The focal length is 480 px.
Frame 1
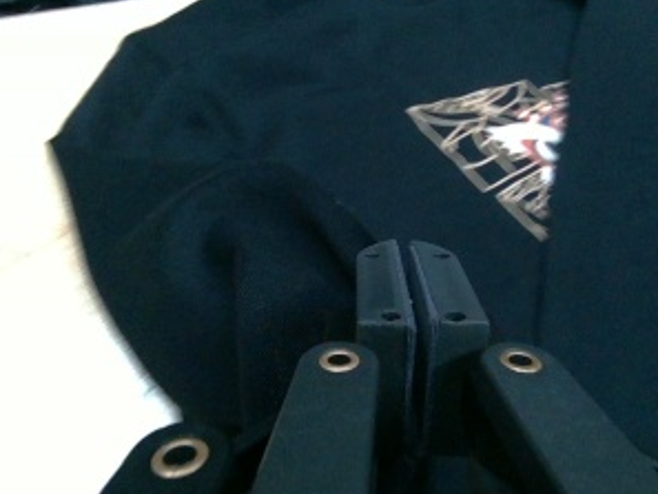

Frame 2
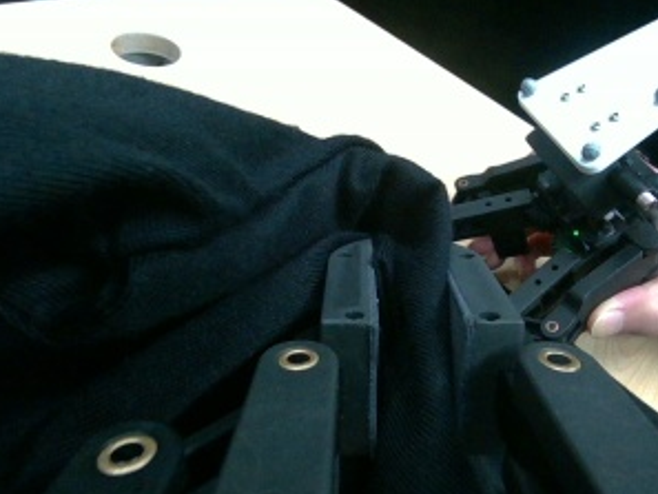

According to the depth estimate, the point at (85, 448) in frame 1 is 0.167 metres from the camera.
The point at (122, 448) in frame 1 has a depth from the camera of 0.167 metres.
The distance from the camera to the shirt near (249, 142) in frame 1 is 0.257 metres.
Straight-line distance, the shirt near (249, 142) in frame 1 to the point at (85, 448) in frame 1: 0.158 metres.
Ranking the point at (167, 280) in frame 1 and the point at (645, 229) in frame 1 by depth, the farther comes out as the point at (645, 229) in frame 1.
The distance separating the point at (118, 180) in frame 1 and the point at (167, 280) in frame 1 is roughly 0.073 metres.
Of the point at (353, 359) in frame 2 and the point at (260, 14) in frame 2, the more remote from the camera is the point at (260, 14) in frame 2.
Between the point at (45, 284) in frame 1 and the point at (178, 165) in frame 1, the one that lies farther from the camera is the point at (178, 165) in frame 1.
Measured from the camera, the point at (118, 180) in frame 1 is 0.230 metres away.
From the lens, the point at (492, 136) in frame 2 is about 0.419 metres away.
